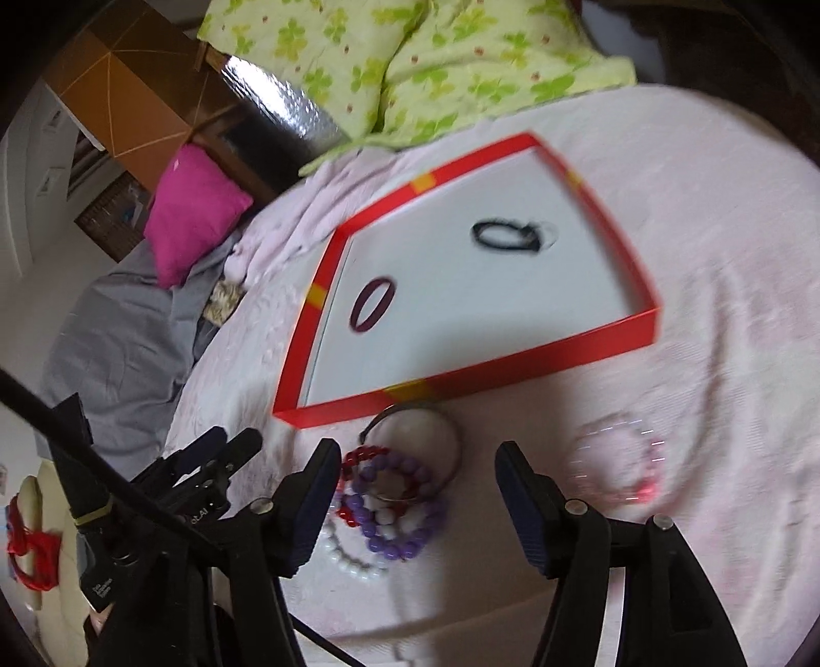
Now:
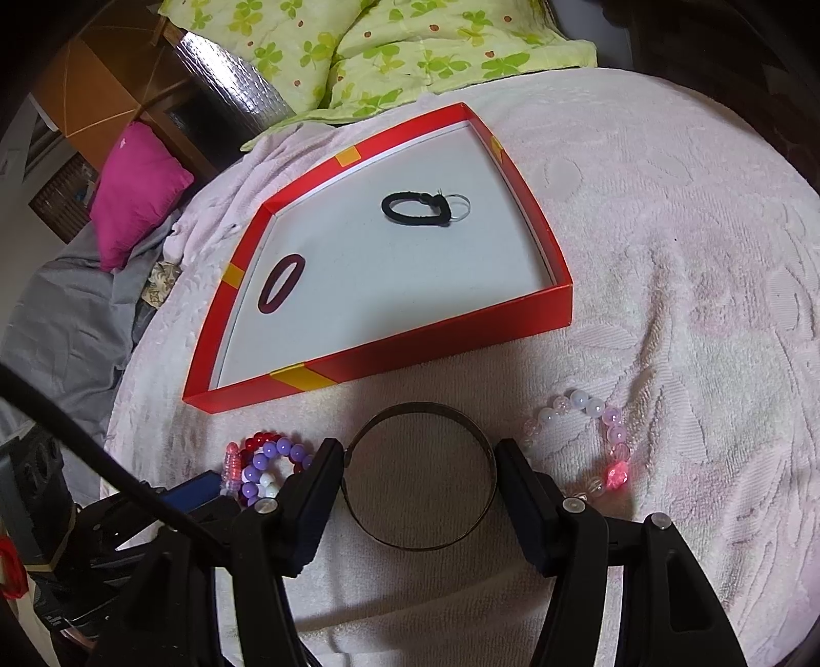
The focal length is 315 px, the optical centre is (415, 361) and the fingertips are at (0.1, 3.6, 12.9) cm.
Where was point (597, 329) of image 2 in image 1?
[677, 345]
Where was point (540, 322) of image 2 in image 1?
[631, 341]
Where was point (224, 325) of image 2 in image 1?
[311, 343]
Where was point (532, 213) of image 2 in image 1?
[616, 243]
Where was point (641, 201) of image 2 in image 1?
[701, 227]
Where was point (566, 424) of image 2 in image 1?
[654, 428]
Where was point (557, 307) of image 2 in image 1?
[646, 327]
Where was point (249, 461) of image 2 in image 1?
[350, 475]
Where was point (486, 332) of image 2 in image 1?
[584, 352]
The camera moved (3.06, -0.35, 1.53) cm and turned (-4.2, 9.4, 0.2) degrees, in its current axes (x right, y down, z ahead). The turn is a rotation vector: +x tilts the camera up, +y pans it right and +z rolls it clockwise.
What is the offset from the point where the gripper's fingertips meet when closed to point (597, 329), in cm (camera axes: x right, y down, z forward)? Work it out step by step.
In image 1: (677, 345)
Lens distortion: too large to triangulate
Depth ≈ 12.5 cm
Right of the camera ≈ 8.3 cm
Down from the camera ≈ -1.4 cm
From the fingertips = (right, down, depth) − fingertips = (8.3, -1.4, 12.5) − (0.1, 3.6, 12.9) = (8.2, -5.0, -0.4) cm
If I closed now, would that point be between the fingertips? no
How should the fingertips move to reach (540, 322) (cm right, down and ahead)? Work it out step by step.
In image 1: (631, 341)
Lens distortion: too large to triangulate
Depth ≈ 12.7 cm
Right of the camera ≈ 5.4 cm
Down from the camera ≈ -1.7 cm
From the fingertips = (right, down, depth) − fingertips = (5.4, -1.7, 12.7) − (0.1, 3.6, 12.9) = (5.3, -5.3, -0.2) cm
If I closed now, would that point be between the fingertips? no
